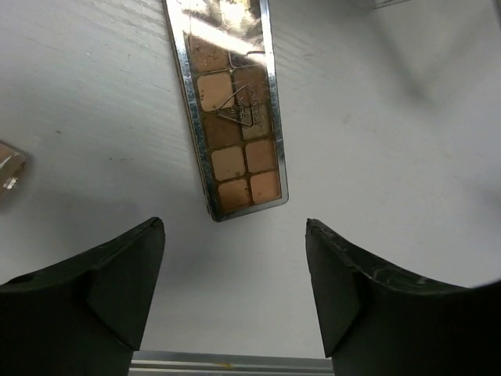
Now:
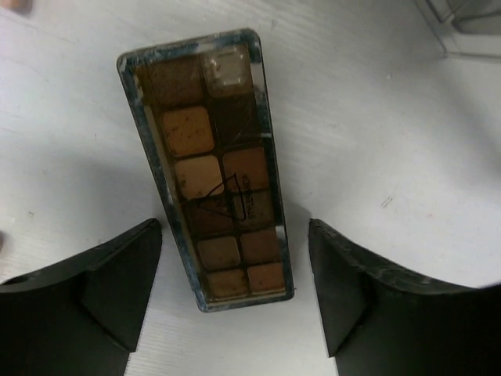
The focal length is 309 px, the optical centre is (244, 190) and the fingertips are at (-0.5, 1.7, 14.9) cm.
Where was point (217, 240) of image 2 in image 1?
[226, 150]
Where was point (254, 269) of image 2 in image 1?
[255, 178]
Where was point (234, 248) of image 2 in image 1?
[240, 160]
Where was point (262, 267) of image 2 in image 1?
[262, 176]
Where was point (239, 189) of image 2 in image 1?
[248, 101]
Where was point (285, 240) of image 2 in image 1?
[282, 153]
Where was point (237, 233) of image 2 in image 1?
[243, 143]
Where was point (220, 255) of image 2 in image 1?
[228, 167]
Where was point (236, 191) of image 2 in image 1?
[244, 104]
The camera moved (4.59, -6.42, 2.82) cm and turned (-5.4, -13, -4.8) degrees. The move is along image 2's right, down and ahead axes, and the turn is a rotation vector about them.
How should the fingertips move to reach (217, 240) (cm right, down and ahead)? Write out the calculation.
In image 1: (226, 150)
Lens distortion: small
Without the rotation = (226, 150) rotated by (5.4, 13, 4.8) degrees = (302, 121)
Shift in y = 121 - 240 = -119 px
Pixels from centre = 121 - 190 = -69 px
Depth = (focal length · move down - pixels from centre · move ahead) / shift = (309 · (-6.42) - (-69) · 2.82) / (-119) = (-1983.78 - (-194.58)) / (-119) = -1789.2 / (-119) = 15.0 cm
Right of the camera = (x - centre x) · depth / focal length = (217 - 244) · 15.0 / 309 = -1.3 cm
Down from the camera = (y - centre y) · depth / focal length = (240 - 190) · 15.0 / 309 = 2.4 cm
From the fingertips = (right, down, depth) - fingertips = (-1.3, 2.4, 15.0) - (-0.5, 1.7, 14.9) = (-0.8, 0.7, 0.1) cm
Between the fingers? yes
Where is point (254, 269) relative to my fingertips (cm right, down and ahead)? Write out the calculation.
In image 1: (255, 178)
Lens distortion: small
Without the rotation = (255, 178) rotated by (5.4, 13, 4.8) degrees = (330, 152)
Shift in y = 152 - 269 = -117 px
Pixels from centre = 152 - 190 = -38 px
Depth = (focal length · move down - pixels from centre · move ahead) / shift = (309 · (-6.42) - (-38) · 2.82) / (-117) = (-1983.78 - (-107.16)) / (-117) = -1876.62 / (-117) = 16.0 cm
Right of the camera = (x - centre x) · depth / focal length = (254 - 244) · 16.0 / 309 = 0.5 cm
Down from the camera = (y - centre y) · depth / focal length = (269 - 190) · 16.0 / 309 = 4.1 cm
From the fingertips = (right, down, depth) - fingertips = (0.5, 4.1, 16.0) - (-0.5, 1.7, 14.9) = (1.0, 2.4, 1.1) cm
Between the fingers? no
